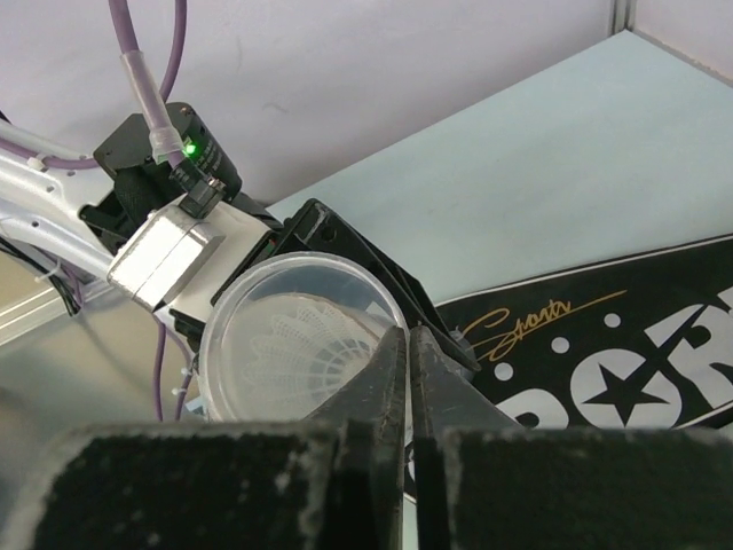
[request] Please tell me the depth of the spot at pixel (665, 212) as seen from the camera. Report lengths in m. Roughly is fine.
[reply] Estimated at 0.57 m.
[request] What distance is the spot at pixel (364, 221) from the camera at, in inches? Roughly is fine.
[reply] Somewhere near 28 in.
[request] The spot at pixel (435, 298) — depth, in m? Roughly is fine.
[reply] 0.60 m or so.
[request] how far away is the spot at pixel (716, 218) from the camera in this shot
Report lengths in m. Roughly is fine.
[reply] Maybe 0.54 m.
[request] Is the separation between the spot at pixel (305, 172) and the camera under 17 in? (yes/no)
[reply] no
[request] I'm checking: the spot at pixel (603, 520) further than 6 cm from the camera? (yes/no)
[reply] no
